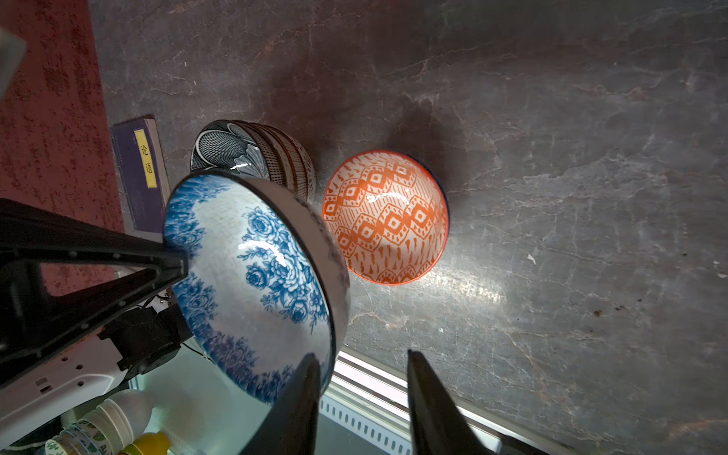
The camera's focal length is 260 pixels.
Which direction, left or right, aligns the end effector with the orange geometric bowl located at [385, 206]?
right

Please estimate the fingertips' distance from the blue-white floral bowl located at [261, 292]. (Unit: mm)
106

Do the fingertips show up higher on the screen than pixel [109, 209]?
no

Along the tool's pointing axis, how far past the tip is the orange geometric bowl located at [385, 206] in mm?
192

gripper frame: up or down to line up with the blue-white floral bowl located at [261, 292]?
down

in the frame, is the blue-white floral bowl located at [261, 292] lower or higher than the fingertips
higher

